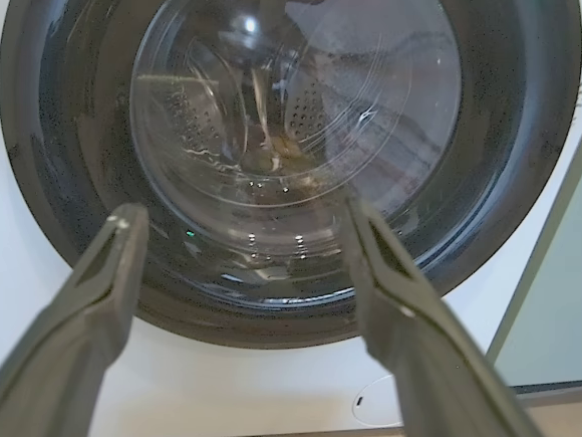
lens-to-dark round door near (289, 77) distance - 0.43 m
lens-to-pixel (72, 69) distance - 0.35 m
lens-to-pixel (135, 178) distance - 0.43 m
